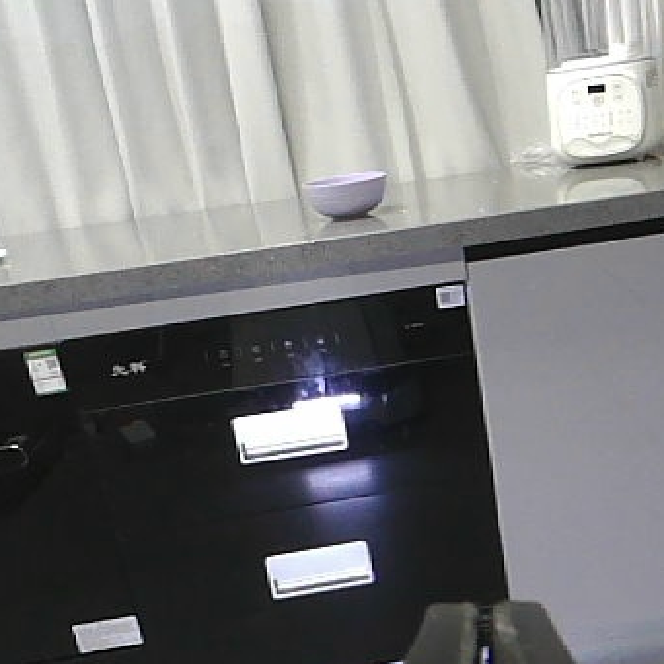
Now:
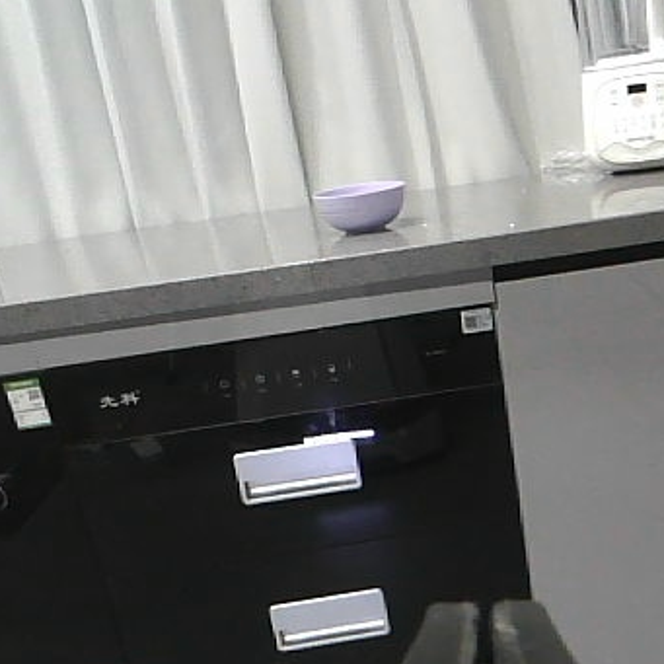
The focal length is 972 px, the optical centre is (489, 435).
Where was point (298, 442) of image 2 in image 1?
[290, 408]
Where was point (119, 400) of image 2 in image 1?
[129, 368]
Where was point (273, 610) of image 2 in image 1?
[268, 561]
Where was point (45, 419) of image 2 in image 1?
[61, 386]
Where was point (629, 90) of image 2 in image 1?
[590, 90]
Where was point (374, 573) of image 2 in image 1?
[360, 527]
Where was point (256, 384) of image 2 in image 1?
[252, 354]
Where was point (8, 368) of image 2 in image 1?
[28, 340]
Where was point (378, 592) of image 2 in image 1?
[363, 545]
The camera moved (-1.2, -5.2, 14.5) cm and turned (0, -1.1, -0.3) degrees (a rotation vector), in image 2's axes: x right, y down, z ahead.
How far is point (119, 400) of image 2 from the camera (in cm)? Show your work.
Match in image 1: (129, 368)
Lens distortion: small
Without the rotation = (129, 368) rotated by (0, 1.1, 0.3) degrees = (150, 367)
Shift in y = 367 - 400 = -33 px
Pixels from centre = 367 - 435 = -68 px
Depth = (focal length · move down - pixels from centre · move ahead) / shift = (972 · (-5.2) - (-68) · 14.5) / (-33) = (-5054.4 - (-986)) / (-33) = -4068.4 / (-33) = 123.3 cm
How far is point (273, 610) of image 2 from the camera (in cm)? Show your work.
Match in image 1: (268, 561)
Lens distortion: small
Without the rotation = (268, 561) rotated by (0, 1.1, 0.3) degrees = (287, 559)
Shift in y = 559 - 610 = -51 px
Pixels from centre = 559 - 435 = 124 px
Depth = (focal length · move down - pixels from centre · move ahead) / shift = (972 · (-5.2) - 124 · 14.5) / (-51) = (-5054.4 - 1798) / (-51) = -6852.4 / (-51) = 134.4 cm
